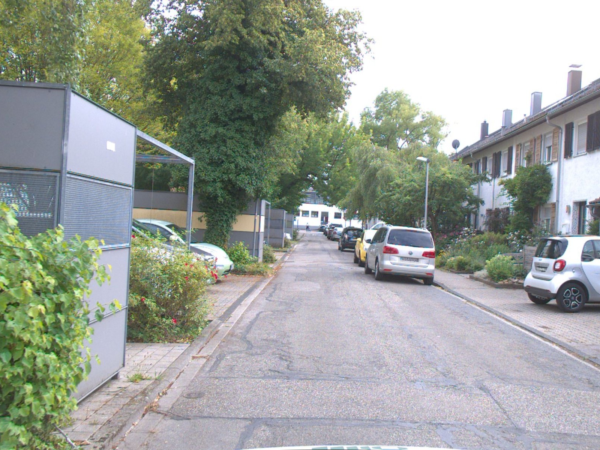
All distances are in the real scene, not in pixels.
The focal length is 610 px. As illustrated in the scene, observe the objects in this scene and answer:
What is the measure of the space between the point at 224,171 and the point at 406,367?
1194 cm

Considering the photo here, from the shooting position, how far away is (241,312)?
1065cm

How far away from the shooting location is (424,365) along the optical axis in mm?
6773

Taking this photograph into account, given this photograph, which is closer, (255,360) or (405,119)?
(255,360)

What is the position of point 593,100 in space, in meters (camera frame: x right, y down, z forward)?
(9.93, -4.01, 20.02)

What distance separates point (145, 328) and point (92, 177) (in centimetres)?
372

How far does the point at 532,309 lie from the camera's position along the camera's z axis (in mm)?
12772

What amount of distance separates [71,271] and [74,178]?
1200 millimetres

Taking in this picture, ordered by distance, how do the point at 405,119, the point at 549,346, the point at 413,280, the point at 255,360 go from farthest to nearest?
the point at 405,119
the point at 413,280
the point at 549,346
the point at 255,360

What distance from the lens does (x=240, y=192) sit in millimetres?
18715

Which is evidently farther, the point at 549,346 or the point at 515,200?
the point at 515,200

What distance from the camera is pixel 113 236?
17.3 feet

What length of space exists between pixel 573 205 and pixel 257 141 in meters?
11.6

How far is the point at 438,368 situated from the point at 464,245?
18598mm

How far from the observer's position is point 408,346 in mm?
7893

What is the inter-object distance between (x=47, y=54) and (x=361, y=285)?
11160 mm

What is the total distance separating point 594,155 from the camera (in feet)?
65.3

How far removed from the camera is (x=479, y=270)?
1951 cm

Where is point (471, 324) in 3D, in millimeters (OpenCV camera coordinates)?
(2932, 1620, 10239)

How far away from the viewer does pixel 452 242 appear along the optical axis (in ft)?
93.7

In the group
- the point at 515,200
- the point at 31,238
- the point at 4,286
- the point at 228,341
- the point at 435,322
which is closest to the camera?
the point at 4,286

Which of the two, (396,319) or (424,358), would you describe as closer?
(424,358)

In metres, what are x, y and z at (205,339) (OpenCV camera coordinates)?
(-1.21, 1.41, 7.86)
